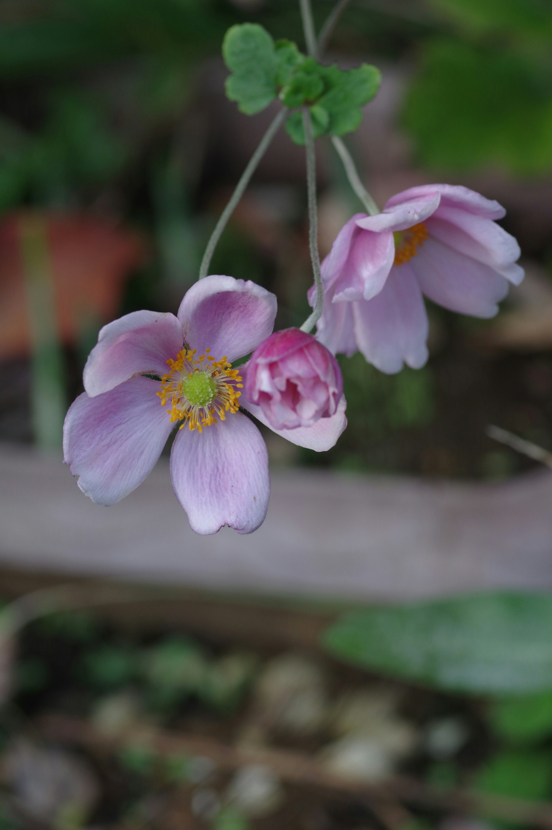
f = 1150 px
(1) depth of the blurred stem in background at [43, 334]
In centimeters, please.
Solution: 46.6cm
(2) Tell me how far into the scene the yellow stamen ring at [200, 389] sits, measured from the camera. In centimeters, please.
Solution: 27.7cm
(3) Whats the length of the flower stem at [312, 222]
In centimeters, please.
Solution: 4.6cm
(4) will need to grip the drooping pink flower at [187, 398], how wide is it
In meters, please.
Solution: 0.059m
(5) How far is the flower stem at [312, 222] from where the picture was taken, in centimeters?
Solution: 23.7cm
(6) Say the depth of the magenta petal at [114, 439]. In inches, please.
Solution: 10.2in
